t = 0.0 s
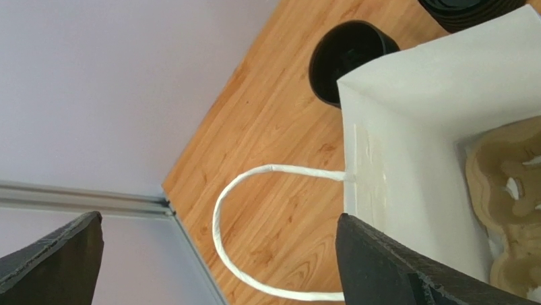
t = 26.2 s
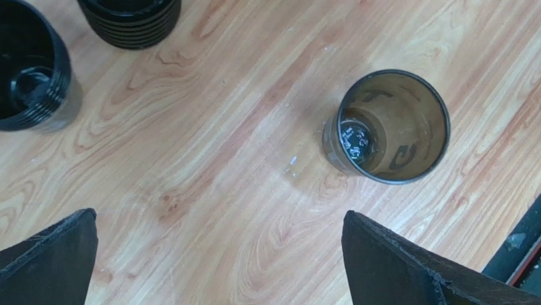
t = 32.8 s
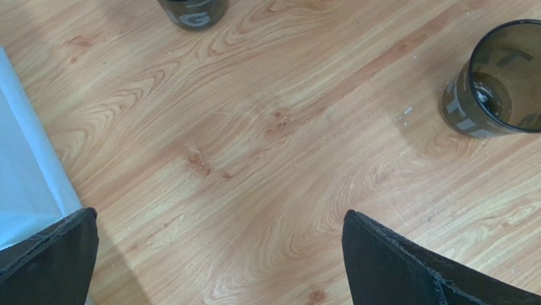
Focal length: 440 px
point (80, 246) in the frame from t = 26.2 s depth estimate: 4.9 in.
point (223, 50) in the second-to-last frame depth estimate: 16.8 in.
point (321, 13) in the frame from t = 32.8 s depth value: 18.0 in.
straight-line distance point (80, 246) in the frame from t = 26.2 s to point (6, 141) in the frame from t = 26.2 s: 12.7 in.
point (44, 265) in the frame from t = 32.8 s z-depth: 3.8 in.
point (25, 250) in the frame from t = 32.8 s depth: 3.8 in.
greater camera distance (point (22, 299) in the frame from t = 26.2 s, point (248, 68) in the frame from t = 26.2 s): Point (248, 68) in the frame from t = 26.2 s.
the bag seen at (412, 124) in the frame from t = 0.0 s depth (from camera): 15.1 in.
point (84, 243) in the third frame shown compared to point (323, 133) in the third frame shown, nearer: Point (84, 243) in the third frame shown.
